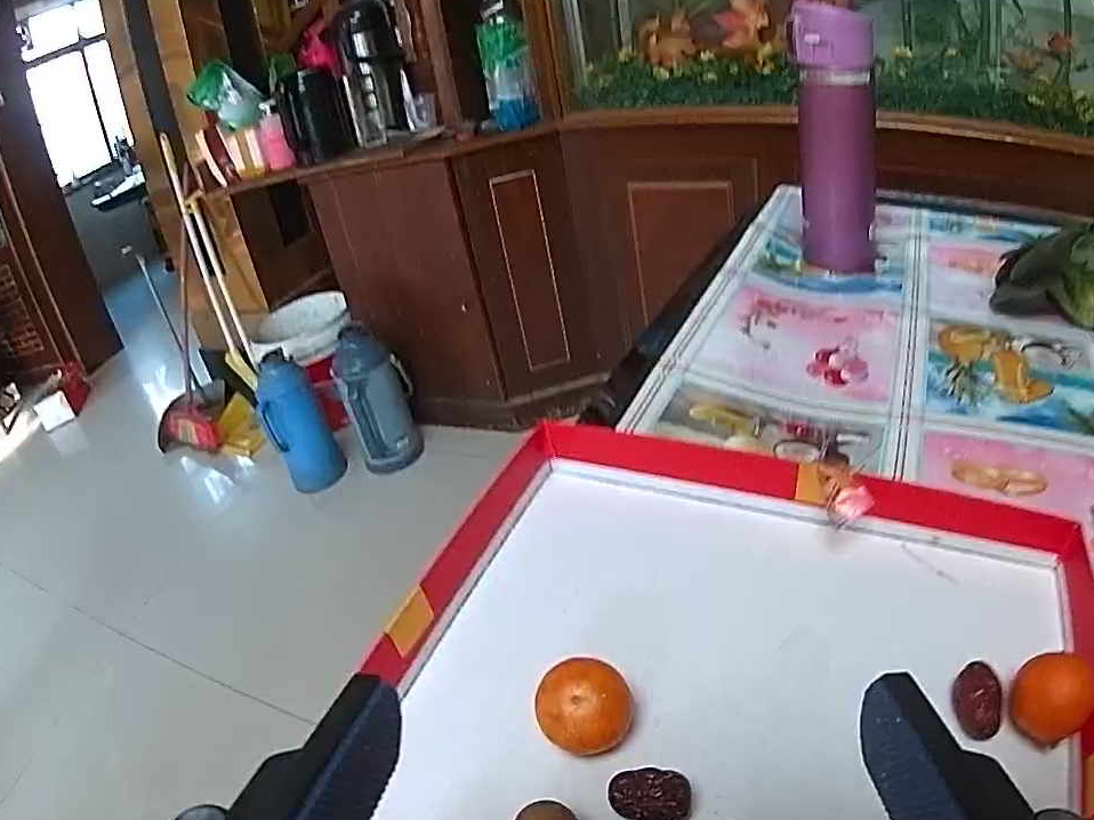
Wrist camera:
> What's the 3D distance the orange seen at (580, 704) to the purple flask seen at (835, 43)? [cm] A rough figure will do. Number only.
48
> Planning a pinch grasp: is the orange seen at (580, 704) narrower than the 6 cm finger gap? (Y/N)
Y
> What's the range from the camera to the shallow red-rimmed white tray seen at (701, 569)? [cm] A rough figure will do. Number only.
30
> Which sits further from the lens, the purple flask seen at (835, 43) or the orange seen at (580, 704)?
purple flask
